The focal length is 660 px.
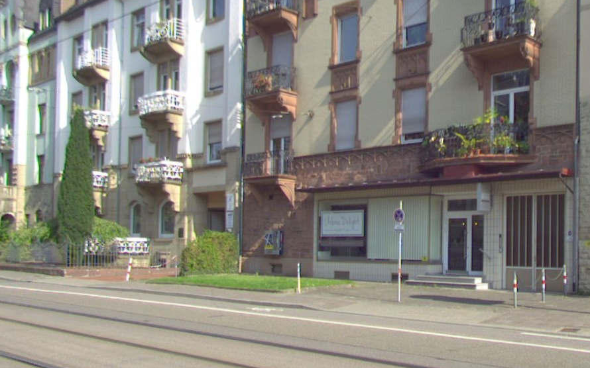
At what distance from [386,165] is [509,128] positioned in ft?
18.2

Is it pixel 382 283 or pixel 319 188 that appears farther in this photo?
pixel 319 188

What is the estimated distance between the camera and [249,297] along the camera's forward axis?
20523mm

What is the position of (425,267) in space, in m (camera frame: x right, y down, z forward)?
(4.66, 2.86, 22.98)

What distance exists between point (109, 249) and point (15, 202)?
676 inches

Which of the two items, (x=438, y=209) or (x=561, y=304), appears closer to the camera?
(x=561, y=304)

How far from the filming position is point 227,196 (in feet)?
104

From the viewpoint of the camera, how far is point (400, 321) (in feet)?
49.7

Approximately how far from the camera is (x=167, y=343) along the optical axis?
10141 mm

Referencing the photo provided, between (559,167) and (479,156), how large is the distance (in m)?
2.51

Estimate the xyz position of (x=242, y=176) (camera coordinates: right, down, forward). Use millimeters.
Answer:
(-2296, -331, 31308)

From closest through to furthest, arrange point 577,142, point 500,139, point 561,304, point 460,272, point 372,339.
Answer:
point 372,339 → point 561,304 → point 577,142 → point 500,139 → point 460,272

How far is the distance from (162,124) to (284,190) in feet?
34.7

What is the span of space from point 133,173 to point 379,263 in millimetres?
19624

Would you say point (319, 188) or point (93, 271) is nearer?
point (319, 188)

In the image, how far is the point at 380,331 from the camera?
40.0ft

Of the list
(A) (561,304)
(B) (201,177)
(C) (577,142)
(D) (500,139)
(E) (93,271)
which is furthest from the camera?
(B) (201,177)

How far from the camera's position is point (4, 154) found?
51.1 metres

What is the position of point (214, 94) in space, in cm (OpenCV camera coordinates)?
(-379, -421, 3336)

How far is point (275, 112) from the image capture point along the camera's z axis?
2987 cm

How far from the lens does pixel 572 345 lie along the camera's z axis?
10913mm

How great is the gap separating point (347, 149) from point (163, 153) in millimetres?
13068

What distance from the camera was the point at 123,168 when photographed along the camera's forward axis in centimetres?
3964
